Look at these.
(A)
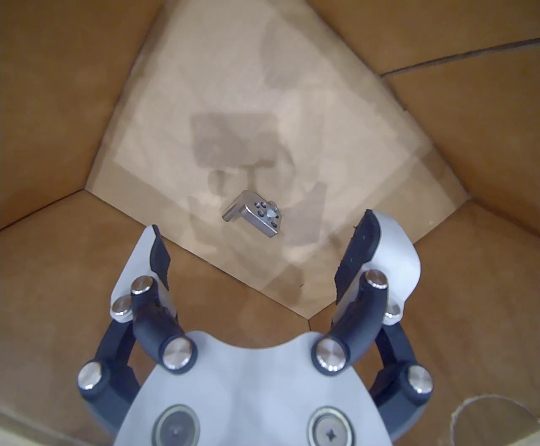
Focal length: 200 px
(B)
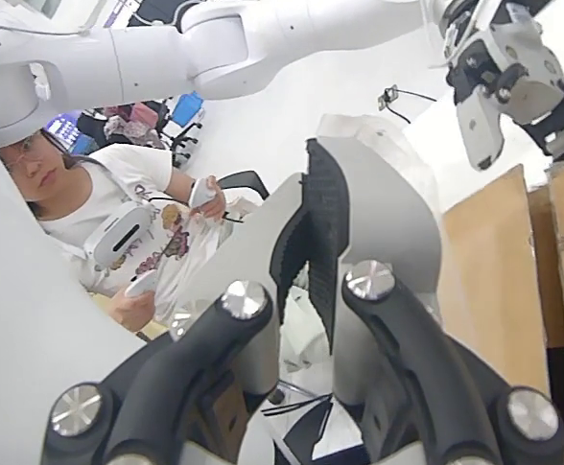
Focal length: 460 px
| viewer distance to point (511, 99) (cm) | 29.6 |
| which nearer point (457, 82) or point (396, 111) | point (457, 82) |
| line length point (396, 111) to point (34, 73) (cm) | 176.6 |
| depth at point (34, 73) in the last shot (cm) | 50.2 |
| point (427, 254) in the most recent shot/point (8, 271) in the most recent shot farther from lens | point (8, 271) in the most recent shot |
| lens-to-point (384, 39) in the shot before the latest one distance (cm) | 9.9 |
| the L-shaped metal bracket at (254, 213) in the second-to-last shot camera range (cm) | 16.4 |
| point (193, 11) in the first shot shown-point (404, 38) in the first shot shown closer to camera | point (404, 38) in the first shot shown |
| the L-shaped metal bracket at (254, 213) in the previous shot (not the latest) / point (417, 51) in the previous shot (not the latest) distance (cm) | 13.7 |
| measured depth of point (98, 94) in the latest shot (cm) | 52.1 |
